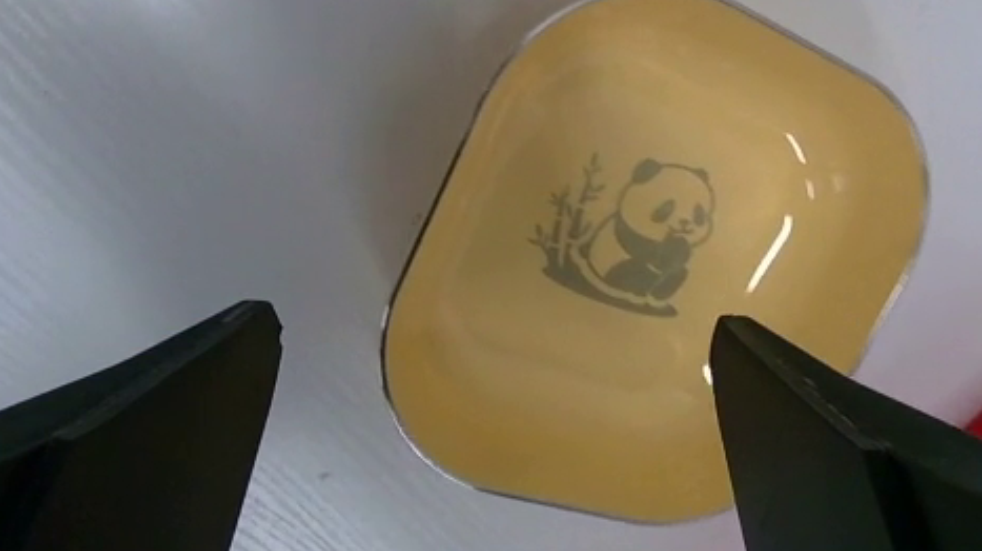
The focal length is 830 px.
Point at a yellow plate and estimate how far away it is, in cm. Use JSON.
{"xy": [671, 167], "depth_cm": 24.4}
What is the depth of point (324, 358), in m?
0.237
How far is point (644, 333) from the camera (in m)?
0.260
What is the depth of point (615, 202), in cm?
24.3
